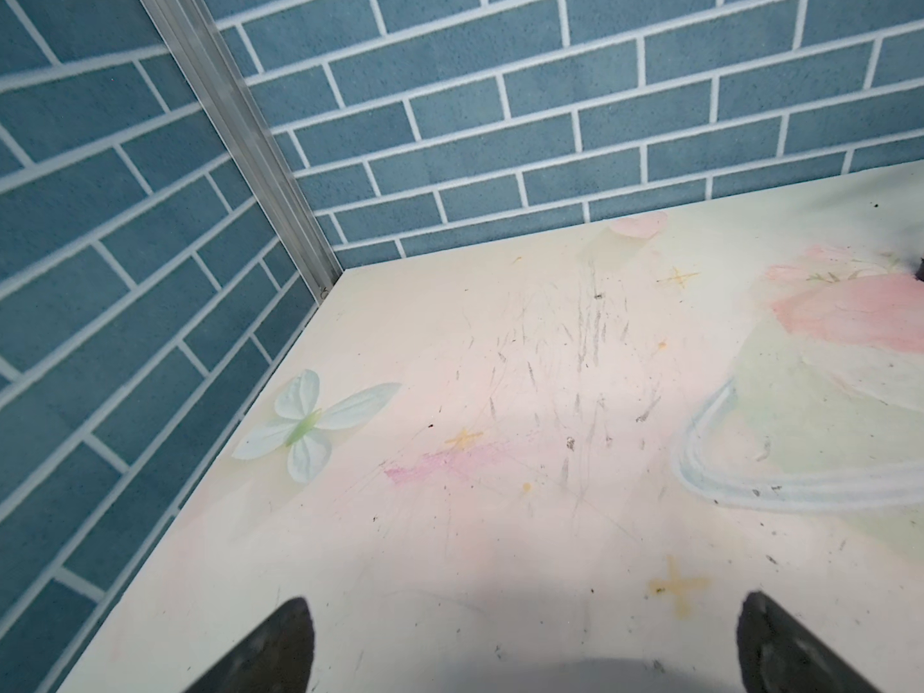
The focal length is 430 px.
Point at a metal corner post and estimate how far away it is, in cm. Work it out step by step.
Location: (185, 4)
Edges: (212, 122), (252, 99)
Span in the image = √((252 − 212)² + (122 − 99)²) = 46 px
Actual span ≈ 4.1 cm
Distance = focal length × actual span ÷ span in the image = 430 × 4.1 ÷ 46 = 38.3 cm
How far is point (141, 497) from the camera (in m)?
0.31
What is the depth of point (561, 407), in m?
0.26
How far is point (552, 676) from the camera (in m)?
0.16
